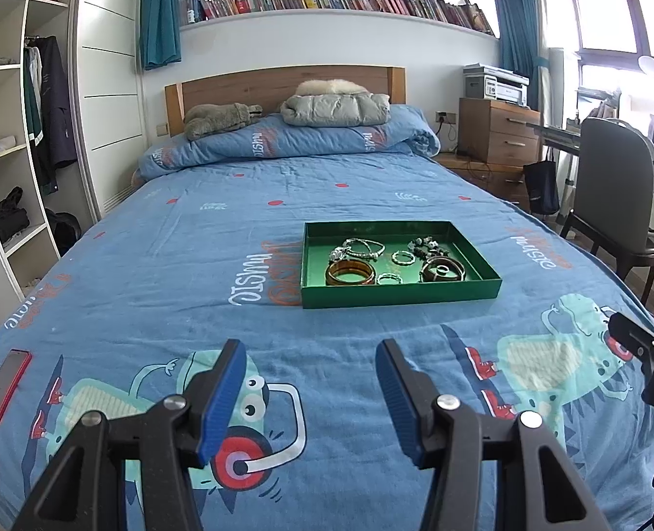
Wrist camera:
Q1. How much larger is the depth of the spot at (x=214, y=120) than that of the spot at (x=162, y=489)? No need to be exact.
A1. 123 centimetres

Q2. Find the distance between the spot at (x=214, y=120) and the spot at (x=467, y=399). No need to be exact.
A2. 149 centimetres

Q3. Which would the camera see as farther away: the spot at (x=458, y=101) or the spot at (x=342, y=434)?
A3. the spot at (x=458, y=101)

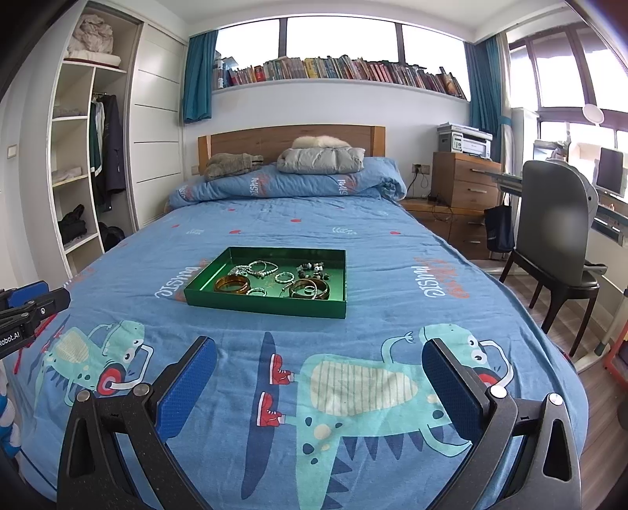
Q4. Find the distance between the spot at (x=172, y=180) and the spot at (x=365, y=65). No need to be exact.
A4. 190 centimetres

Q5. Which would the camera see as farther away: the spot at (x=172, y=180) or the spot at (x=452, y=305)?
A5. the spot at (x=172, y=180)

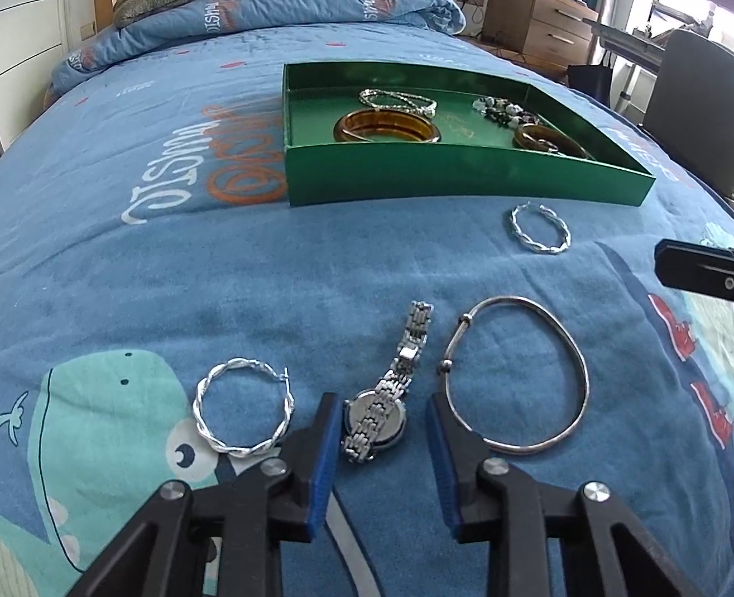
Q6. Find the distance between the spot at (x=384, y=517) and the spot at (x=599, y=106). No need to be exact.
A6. 80 centimetres

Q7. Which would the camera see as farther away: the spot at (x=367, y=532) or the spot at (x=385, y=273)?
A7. the spot at (x=385, y=273)

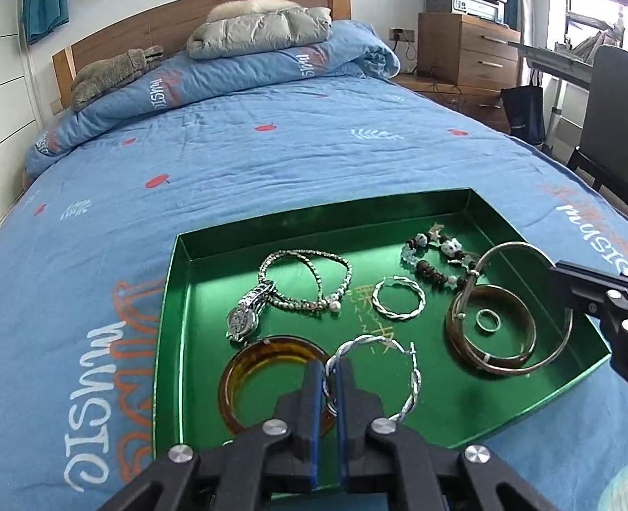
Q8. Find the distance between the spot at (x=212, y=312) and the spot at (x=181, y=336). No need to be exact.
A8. 3 centimetres

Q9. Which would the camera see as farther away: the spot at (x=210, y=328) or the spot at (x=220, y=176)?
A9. the spot at (x=220, y=176)

